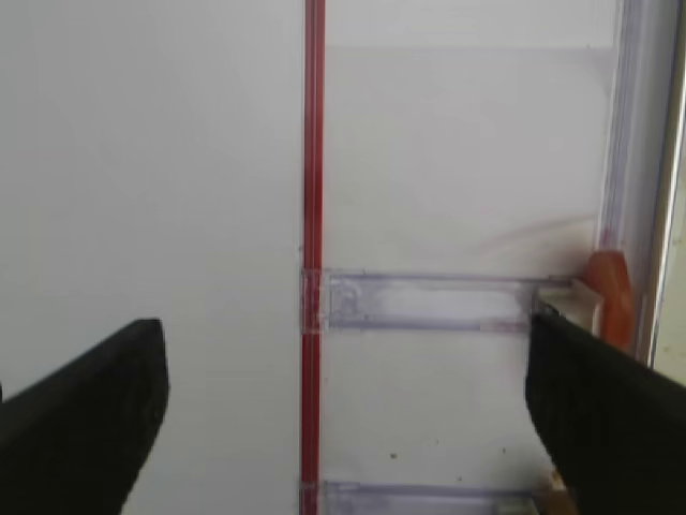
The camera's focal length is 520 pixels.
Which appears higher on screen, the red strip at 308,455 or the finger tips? The finger tips
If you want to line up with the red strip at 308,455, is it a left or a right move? Left
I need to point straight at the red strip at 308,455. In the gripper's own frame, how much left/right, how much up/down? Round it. 0.02 metres left; 0.18 metres down
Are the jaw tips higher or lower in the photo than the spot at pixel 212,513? Higher
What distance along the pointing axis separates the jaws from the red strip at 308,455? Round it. 0.15 metres
